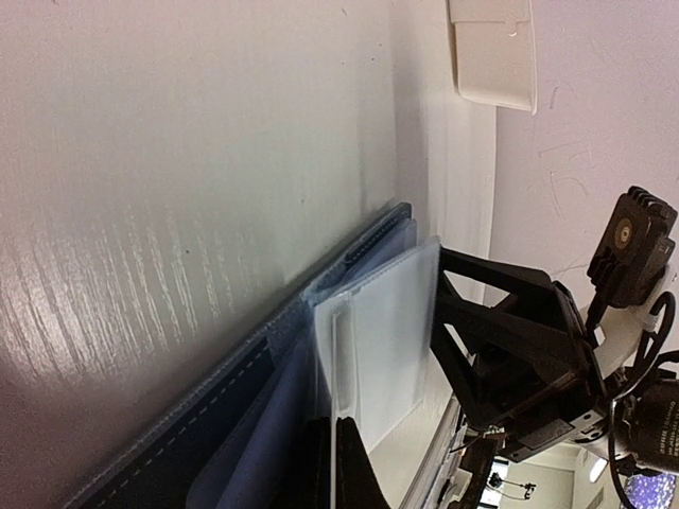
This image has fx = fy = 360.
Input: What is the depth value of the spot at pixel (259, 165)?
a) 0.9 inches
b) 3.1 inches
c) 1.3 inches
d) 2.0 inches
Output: b
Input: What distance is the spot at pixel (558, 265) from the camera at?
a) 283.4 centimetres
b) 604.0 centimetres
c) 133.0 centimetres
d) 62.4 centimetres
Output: d
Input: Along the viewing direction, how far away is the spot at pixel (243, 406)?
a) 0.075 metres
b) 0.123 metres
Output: a
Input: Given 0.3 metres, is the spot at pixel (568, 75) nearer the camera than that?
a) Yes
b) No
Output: b
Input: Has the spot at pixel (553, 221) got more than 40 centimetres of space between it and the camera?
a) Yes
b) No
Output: a
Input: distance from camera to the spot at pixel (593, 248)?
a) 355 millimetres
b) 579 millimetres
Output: b
